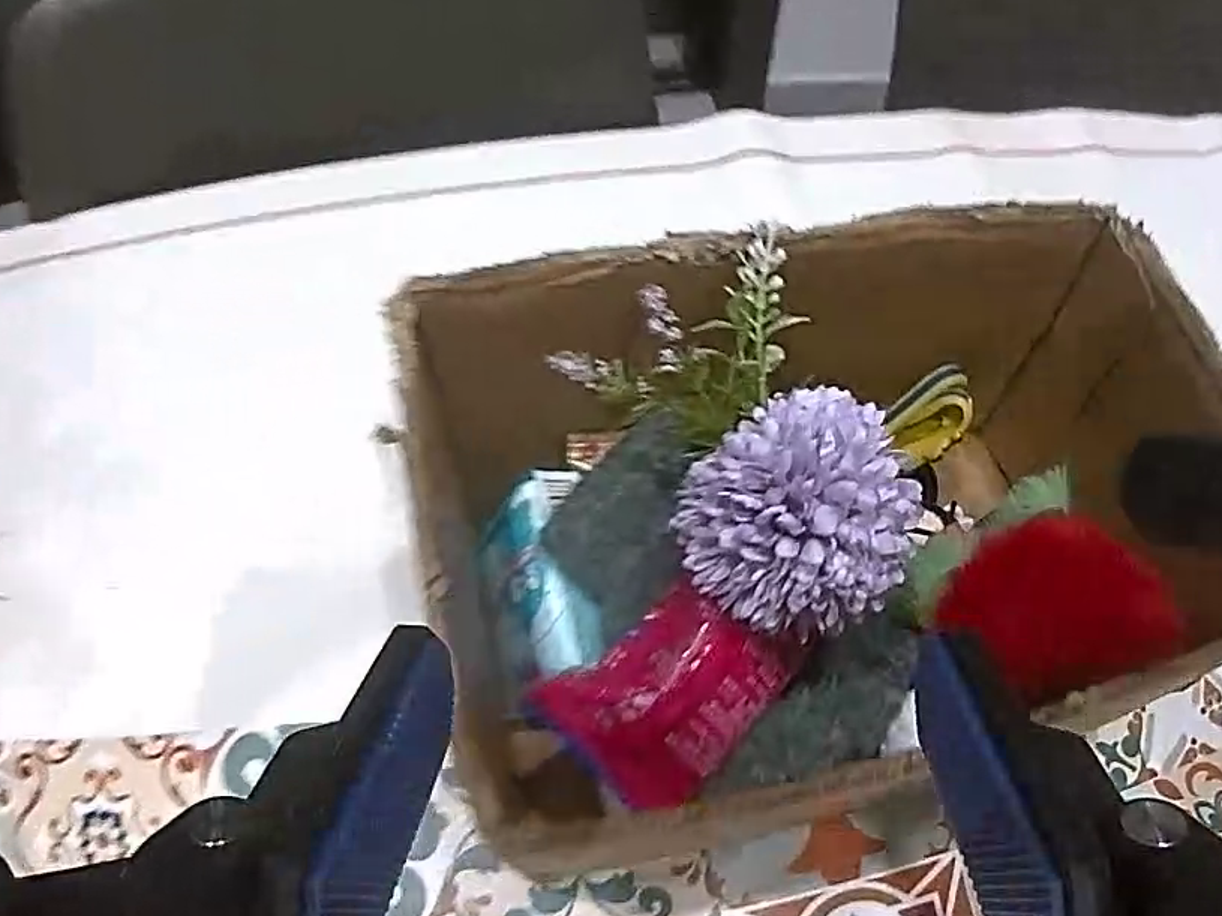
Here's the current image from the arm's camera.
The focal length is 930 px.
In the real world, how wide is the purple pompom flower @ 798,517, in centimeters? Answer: around 5.9cm
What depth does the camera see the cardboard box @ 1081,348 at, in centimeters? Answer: around 31.3cm
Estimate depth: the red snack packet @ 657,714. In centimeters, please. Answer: around 22.8cm
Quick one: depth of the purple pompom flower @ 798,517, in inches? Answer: around 8.6in
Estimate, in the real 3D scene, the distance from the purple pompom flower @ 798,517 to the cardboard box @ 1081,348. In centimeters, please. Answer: around 15.9cm
